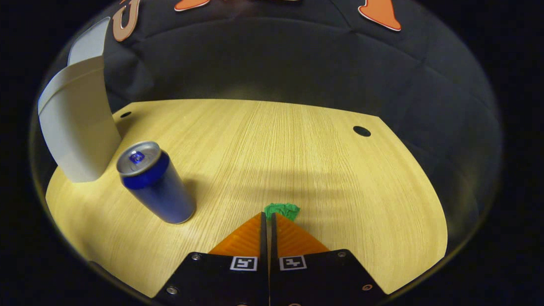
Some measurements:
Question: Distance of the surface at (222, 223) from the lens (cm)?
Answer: 17.7 cm.

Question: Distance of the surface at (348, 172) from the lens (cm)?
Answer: 26.5 cm.

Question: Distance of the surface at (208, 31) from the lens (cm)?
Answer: 29.1 cm.

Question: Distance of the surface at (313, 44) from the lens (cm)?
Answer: 32.3 cm.

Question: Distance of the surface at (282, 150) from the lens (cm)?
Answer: 30.6 cm.

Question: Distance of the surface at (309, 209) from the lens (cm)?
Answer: 20.4 cm.

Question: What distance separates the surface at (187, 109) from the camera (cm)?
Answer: 42.8 cm.

